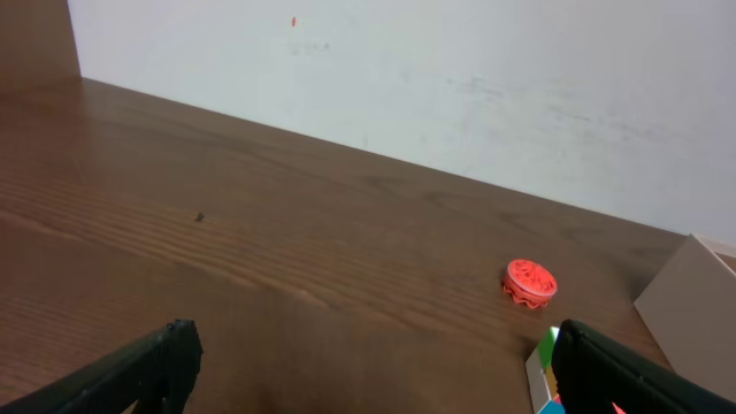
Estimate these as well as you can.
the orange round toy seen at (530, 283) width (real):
5.0 cm.
